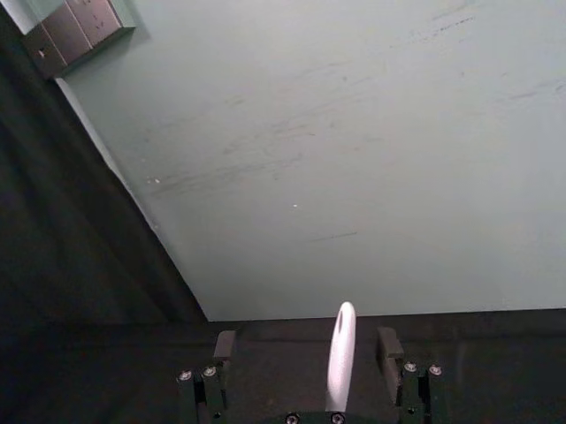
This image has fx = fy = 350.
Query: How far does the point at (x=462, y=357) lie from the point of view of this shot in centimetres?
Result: 33.2 cm.
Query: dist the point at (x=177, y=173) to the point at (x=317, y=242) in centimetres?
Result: 36.6 cm.
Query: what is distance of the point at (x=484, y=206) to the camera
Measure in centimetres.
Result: 62.3 cm.
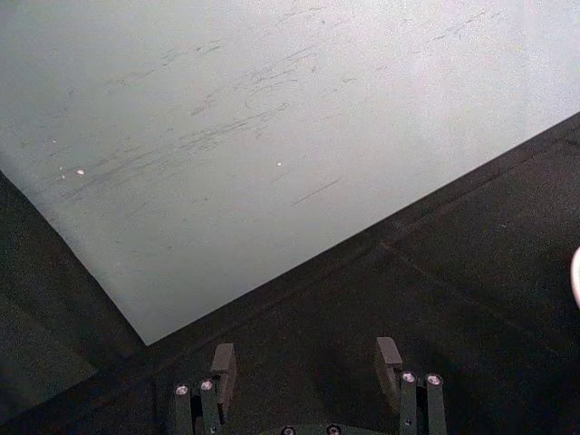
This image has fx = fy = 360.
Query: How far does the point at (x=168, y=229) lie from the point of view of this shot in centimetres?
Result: 69.2 cm.
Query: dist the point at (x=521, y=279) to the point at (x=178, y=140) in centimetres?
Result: 56.3 cm.
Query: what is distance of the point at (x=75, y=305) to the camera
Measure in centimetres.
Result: 61.0 cm.
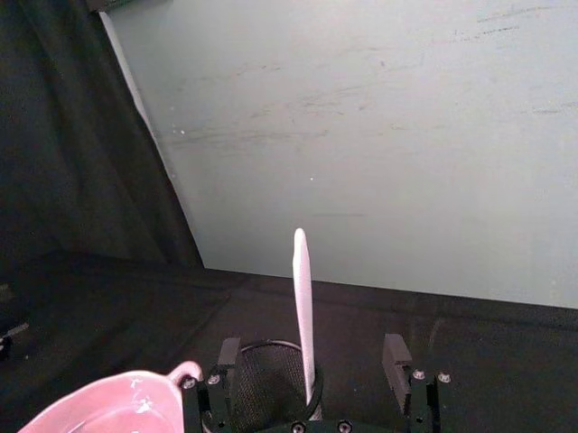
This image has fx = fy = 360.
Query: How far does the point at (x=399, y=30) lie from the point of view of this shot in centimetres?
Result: 59.1 cm.
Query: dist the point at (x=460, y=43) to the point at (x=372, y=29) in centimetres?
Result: 14.4 cm.
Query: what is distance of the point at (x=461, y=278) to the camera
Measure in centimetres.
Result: 76.3 cm.
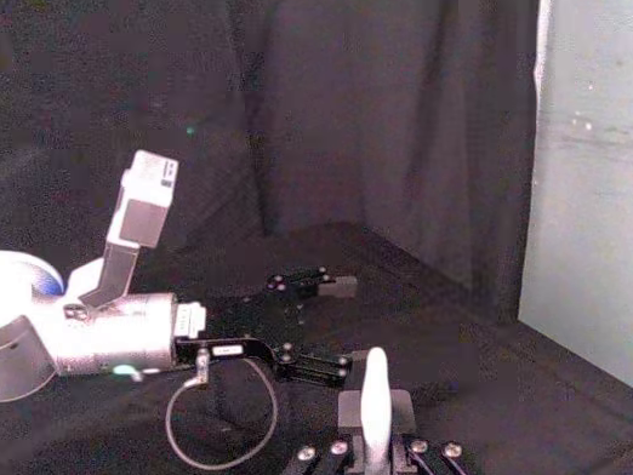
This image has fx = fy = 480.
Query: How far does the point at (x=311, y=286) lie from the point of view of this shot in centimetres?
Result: 42.3 cm.
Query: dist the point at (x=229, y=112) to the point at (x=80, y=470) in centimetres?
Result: 52.2 cm.
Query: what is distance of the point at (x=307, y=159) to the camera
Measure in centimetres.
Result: 83.5 cm.
